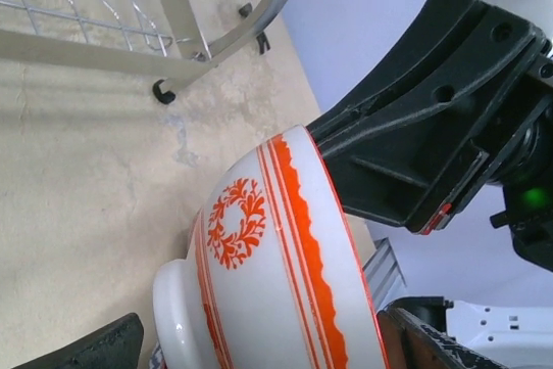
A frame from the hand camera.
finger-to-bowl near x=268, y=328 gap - 3.7 centimetres
